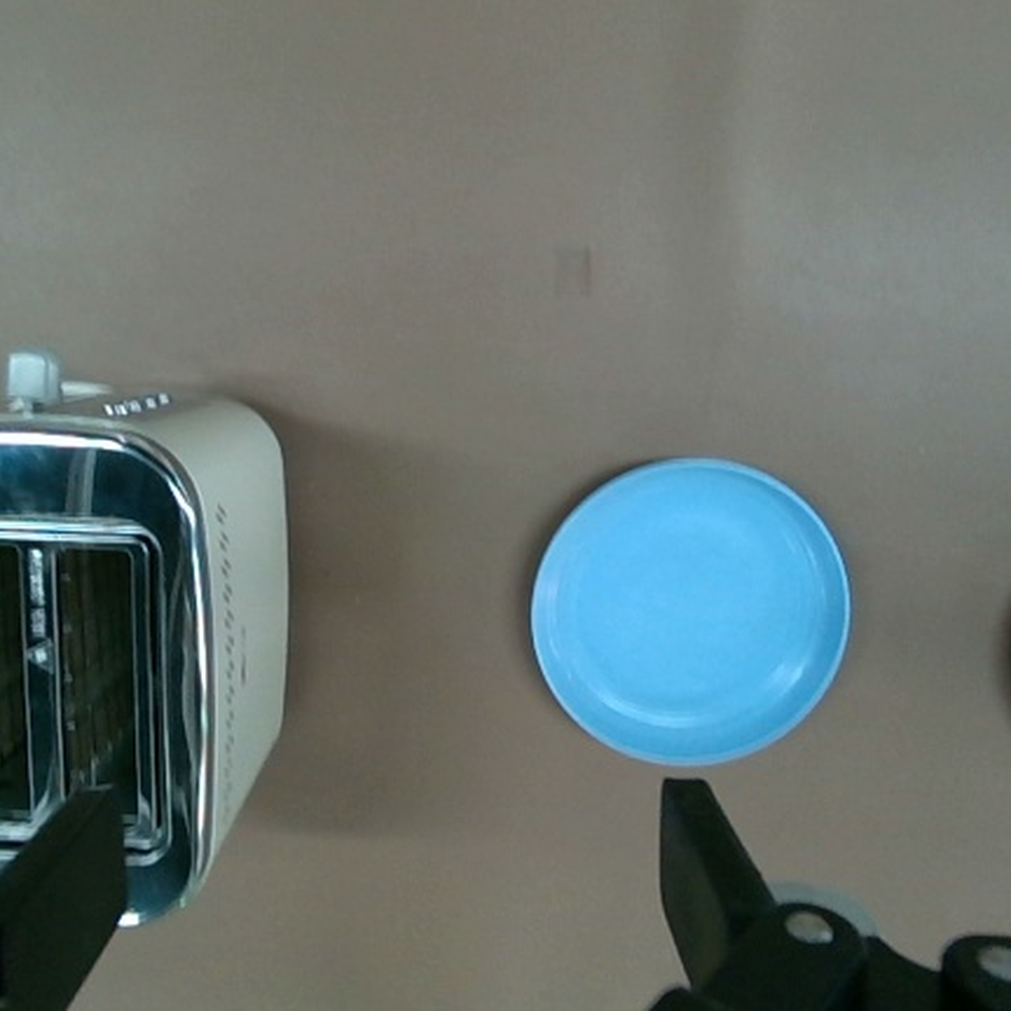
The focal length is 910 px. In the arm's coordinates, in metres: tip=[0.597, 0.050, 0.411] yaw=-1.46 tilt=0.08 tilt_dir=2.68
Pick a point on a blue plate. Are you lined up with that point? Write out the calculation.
Blue plate: at (691, 590)
Going straight down, the gripper lands at: (471, 452)
Gap right in the image ≈ 0.140 m
Gap up in the image ≈ -0.090 m
Image right, in the arm's axes = (cos(yaw), sin(yaw)) = (cos(-1.46), sin(-1.46)) = (0.111, -0.994)
Image up, in the arm's axes = (-sin(yaw), cos(yaw)) = (0.994, 0.111)
Move = gap right * image right + gap up * image up = 0.140 * (0.111, -0.994) + (-0.090) * (0.994, 0.111) = (-0.074, -0.149) m
New position = tip + move = (0.597, 0.050) + (-0.074, -0.149) = (0.523, -0.099) m
Distance to move = sqrt((-0.074)^2 + (-0.149)^2) = 0.166 m
Lined up (within 0.02 m)? 0.166 >= 0.02, so no
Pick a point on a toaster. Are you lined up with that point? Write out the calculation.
Toaster: at (87, 548)
Going straight down, the gripper lands at: (471, 452)
Gap right in the image ≈ -0.166 m
Gap up in the image ≈ -0.013 m
Image right, in the arm's axes = (cos(yaw), sin(yaw)) = (cos(-1.46), sin(-1.46)) = (0.111, -0.994)
Image up, in the arm's axes = (-sin(yaw), cos(yaw)) = (0.994, 0.111)
Move = gap right * image right + gap up * image up = -0.166 * (0.111, -0.994) + (-0.013) * (0.994, 0.111) = (-0.031, 0.164) m
New position = tip + move = (0.597, 0.050) + (-0.031, 0.164) = (0.566, 0.214) m
Distance to move = sqrt((-0.031)^2 + 0.164^2) = 0.167 m
Lined up (within 0.02 m)? 0.167 >= 0.02, so no
